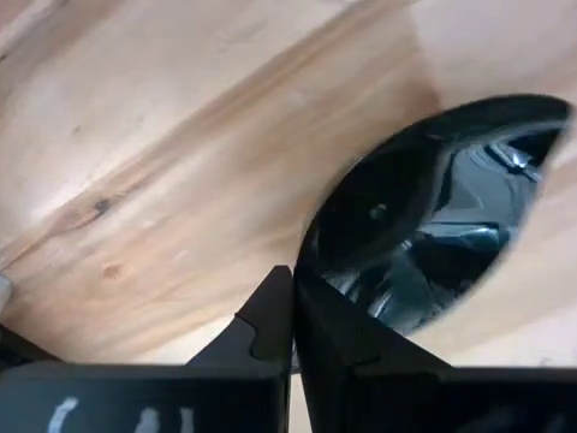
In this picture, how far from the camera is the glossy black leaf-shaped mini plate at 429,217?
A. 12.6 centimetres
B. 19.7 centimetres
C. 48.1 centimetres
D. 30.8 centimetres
A
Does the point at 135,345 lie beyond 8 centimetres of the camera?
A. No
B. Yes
B
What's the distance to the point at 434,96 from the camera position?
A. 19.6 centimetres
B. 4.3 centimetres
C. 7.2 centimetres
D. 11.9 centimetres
D
